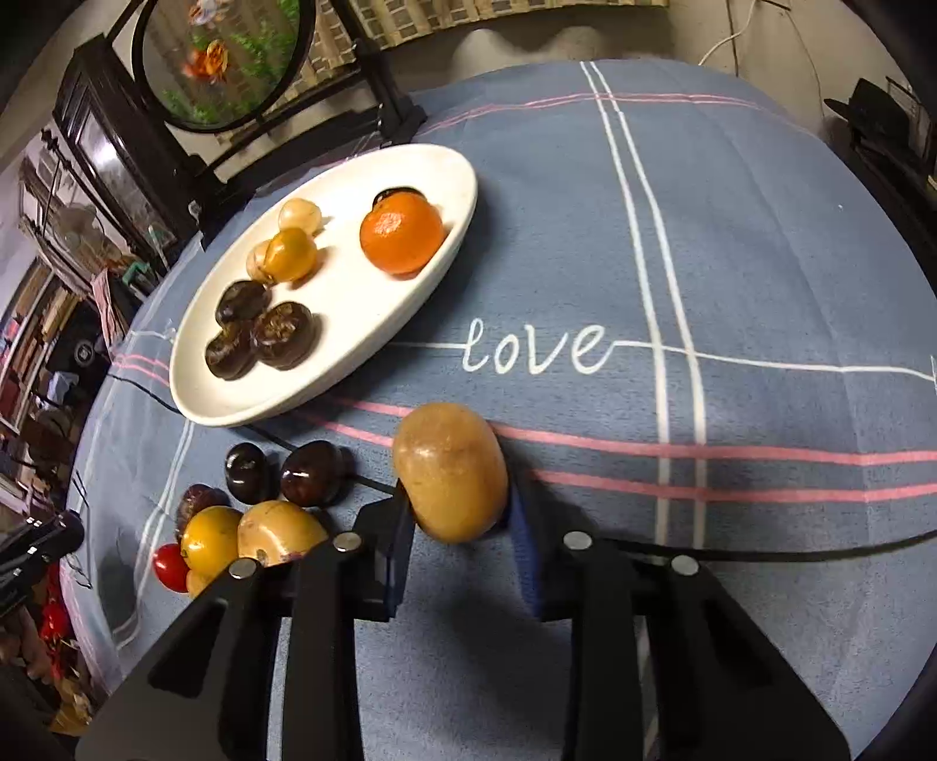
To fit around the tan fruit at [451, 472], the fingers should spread 0.031 m.
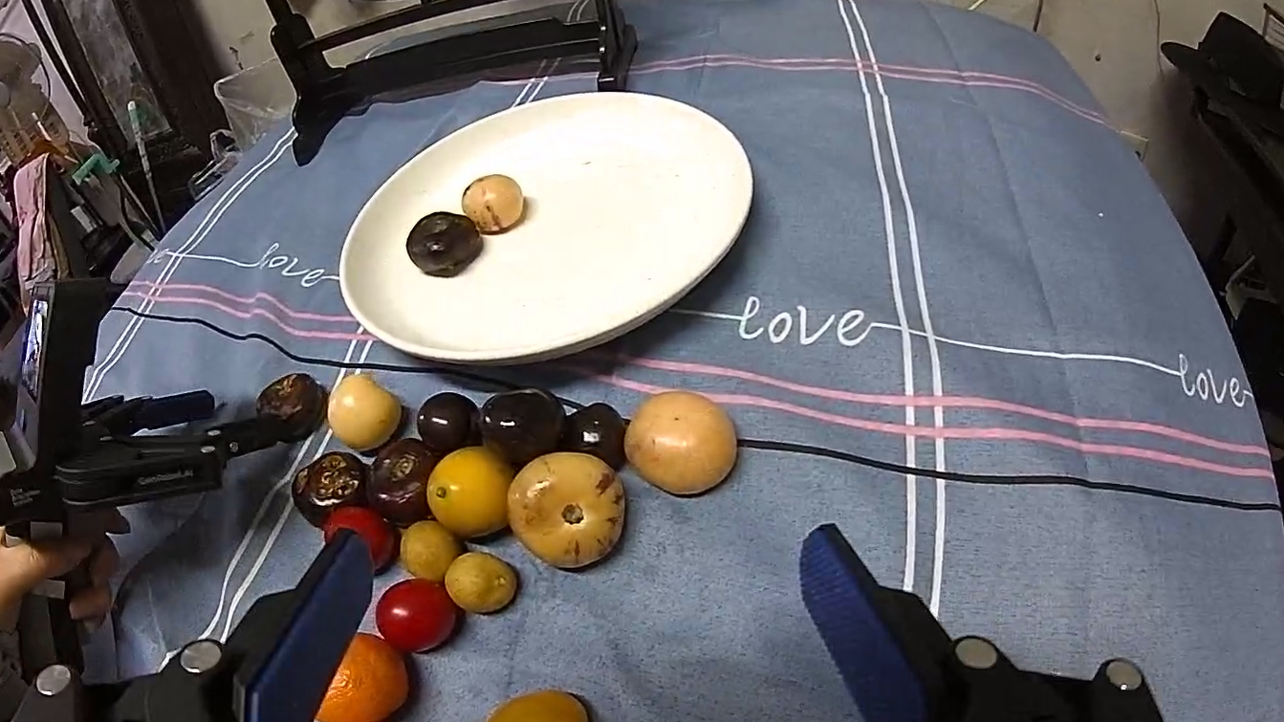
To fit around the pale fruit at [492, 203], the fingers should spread 0.037 m.
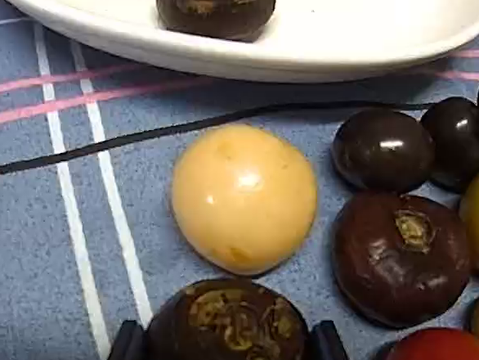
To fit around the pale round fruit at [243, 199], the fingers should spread 0.039 m.
